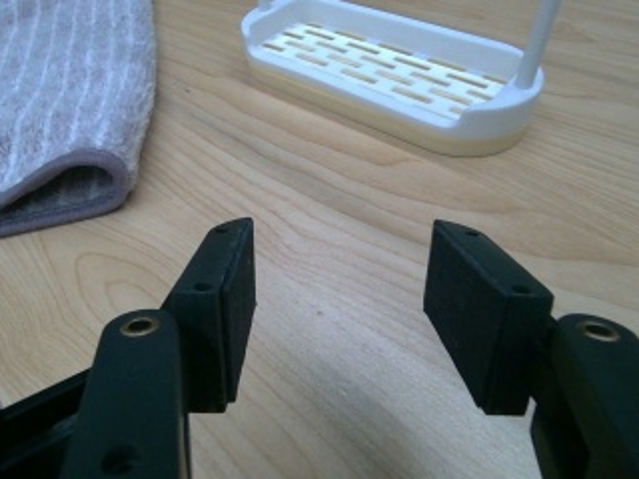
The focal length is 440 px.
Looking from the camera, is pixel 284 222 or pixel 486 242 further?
pixel 284 222

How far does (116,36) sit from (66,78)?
0.06m

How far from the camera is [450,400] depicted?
0.13m

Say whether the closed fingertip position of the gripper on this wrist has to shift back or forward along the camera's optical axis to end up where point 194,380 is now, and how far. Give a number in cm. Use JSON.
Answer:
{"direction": "back", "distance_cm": 3.8}

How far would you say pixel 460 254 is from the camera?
0.09 m

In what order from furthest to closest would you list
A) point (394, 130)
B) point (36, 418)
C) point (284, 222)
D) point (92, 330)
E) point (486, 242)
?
point (394, 130) → point (284, 222) → point (92, 330) → point (486, 242) → point (36, 418)

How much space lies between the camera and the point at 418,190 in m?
0.19

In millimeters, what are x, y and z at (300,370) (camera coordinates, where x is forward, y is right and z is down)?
(137, -6, 41)

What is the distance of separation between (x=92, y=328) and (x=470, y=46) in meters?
0.22

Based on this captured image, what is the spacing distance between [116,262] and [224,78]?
0.453ft

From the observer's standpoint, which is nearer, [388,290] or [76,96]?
[388,290]

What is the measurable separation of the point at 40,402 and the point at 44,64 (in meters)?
0.25

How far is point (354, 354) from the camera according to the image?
140 mm

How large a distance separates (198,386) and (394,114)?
0.16 meters

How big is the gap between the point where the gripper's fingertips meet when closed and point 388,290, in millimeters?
49

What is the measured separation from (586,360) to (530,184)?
0.14 metres

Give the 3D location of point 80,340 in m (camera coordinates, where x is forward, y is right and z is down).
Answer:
(0.147, -0.082, 0.035)

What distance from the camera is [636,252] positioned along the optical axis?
0.533 feet

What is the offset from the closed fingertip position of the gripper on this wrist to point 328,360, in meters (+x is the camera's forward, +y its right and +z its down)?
(0.027, -0.003, 0.032)

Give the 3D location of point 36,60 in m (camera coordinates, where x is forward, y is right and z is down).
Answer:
(0.251, -0.168, -0.106)

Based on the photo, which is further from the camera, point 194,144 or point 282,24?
point 282,24

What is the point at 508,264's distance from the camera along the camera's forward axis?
0.270 ft

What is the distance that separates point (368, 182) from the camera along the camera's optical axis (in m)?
0.19

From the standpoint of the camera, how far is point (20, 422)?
60 mm

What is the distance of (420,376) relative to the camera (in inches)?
5.31

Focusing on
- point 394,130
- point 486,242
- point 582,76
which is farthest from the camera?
point 582,76

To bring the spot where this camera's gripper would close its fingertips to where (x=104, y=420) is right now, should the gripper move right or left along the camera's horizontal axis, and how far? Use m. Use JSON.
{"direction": "left", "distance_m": 0.031}
